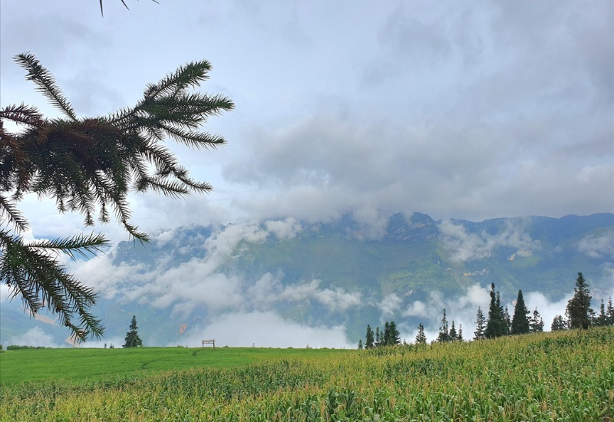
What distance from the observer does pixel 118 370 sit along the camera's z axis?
33.2 m

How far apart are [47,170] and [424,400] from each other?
30.9ft

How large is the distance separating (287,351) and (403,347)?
851 inches

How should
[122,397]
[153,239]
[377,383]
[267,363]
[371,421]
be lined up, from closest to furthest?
[153,239] < [371,421] < [377,383] < [122,397] < [267,363]

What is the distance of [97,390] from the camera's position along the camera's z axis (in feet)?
58.3

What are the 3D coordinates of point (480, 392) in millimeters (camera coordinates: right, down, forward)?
(4247, 4455, 9961)

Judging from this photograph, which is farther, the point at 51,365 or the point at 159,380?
the point at 51,365

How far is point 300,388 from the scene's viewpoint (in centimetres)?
1343

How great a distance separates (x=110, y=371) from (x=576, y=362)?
108ft

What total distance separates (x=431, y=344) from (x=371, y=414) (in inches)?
903

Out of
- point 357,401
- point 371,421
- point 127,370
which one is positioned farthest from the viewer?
point 127,370

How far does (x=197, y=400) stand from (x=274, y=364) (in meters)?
14.2

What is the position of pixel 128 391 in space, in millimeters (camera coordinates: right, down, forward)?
(-7776, 7877, 17688)

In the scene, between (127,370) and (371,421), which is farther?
(127,370)

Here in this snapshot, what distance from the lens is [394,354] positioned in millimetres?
24844

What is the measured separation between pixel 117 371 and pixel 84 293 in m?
35.5

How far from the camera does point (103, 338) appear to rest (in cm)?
255

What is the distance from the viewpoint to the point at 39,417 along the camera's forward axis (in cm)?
1215

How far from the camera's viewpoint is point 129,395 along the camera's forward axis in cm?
1555

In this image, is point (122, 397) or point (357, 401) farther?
point (122, 397)

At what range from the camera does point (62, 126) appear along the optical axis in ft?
10.3

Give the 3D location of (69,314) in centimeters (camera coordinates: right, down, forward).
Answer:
(-152, 67, 260)

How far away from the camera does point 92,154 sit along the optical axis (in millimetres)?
3453
